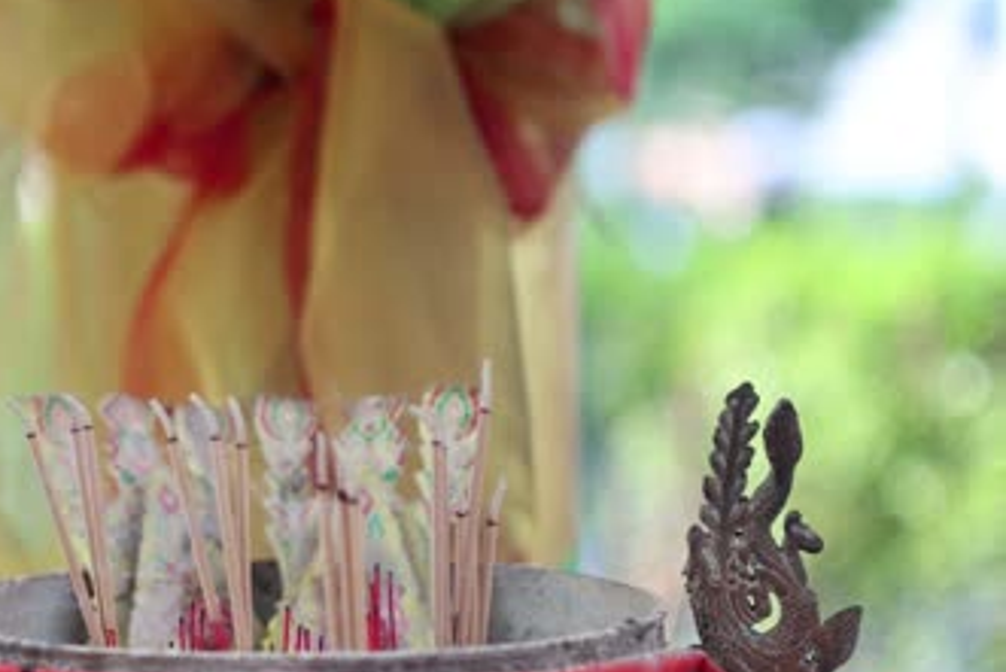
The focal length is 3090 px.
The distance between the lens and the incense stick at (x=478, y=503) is 2.48 metres.
